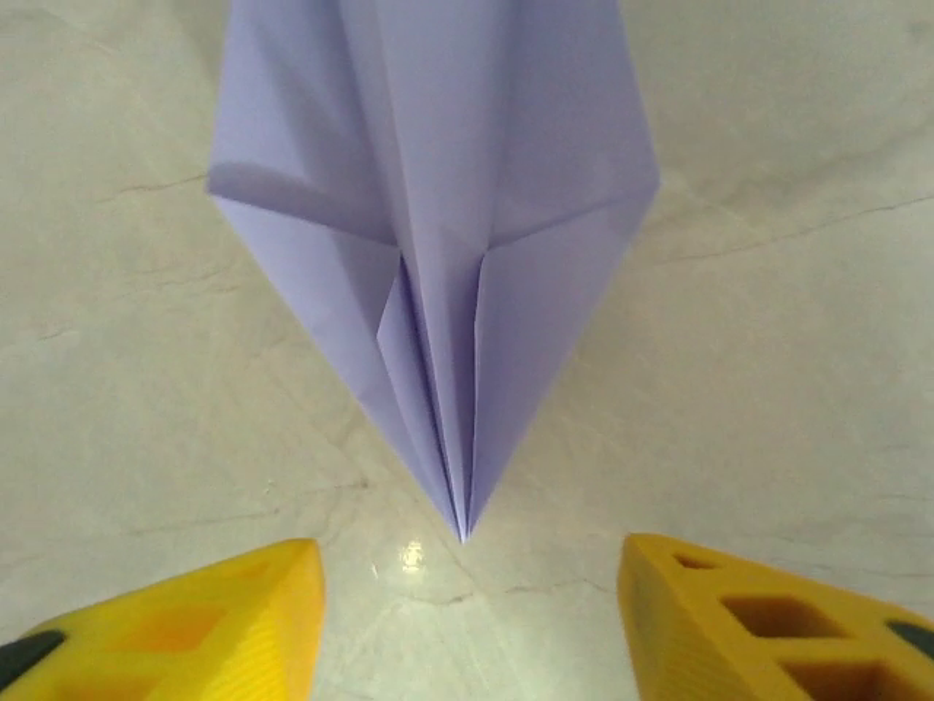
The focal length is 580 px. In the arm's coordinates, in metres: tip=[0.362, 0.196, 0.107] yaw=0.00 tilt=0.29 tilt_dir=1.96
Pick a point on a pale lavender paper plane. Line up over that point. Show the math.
Pale lavender paper plane: at (435, 174)
Going straight down, the gripper lands at: (498, 418)
Gap right in the image ≈ -0.019 m
Gap up in the image ≈ 0.072 m
Image right, in the arm's axes = (cos(yaw), sin(yaw)) = (cos(0.00), sin(0.00)) = (1.000, 0.000)
Image up, in the arm's axes = (-sin(yaw), cos(yaw)) = (0.000, 1.000)
Move = gap right × image right + gap up × image up = -0.019 × (1.000, 0.000) + 0.072 × (0.000, 1.000) = (-0.019, 0.072) m
New position = tip + move = (0.362, 0.196) + (-0.019, 0.072) = (0.343, 0.268) m
Distance to move = √((-0.019)² + 0.072²) = 0.074 m
Lined up to begin with (within 0.02 m)? 0.074 ≥ 0.02, so no
